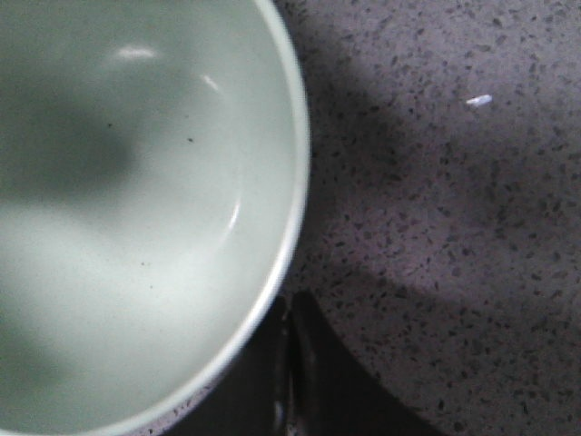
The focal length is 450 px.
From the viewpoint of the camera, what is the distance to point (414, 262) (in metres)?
0.141

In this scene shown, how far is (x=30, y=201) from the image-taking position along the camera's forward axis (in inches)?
6.24

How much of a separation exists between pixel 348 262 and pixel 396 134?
0.144 feet

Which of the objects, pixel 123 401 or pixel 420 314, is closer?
pixel 123 401

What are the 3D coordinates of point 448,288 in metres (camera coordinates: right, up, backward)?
(0.050, -0.025, -0.138)

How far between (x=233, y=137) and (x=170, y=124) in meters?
0.025

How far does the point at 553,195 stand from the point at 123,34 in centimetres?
14.3

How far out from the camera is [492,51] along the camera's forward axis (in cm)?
14.1

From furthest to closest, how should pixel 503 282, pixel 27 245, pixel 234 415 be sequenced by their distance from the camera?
pixel 27 245 > pixel 503 282 > pixel 234 415

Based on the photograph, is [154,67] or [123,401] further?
[154,67]

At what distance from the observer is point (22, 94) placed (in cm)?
15.2

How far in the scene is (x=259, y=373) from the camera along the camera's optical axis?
7.8 centimetres

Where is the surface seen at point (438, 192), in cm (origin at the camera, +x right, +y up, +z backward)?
(4.7, 0.5, -14.1)

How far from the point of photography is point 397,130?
14.5cm

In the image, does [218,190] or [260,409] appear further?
[218,190]

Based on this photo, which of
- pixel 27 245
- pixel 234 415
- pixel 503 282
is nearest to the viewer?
pixel 234 415

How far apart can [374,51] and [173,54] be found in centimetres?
6.6

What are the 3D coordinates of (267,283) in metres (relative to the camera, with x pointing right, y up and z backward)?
(-0.004, -0.016, -0.092)

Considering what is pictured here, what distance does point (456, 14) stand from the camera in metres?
0.144

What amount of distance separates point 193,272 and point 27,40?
9.0 centimetres

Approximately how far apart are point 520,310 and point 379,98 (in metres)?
0.078

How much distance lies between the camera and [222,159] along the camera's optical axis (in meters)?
0.153

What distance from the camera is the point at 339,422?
0.204 ft
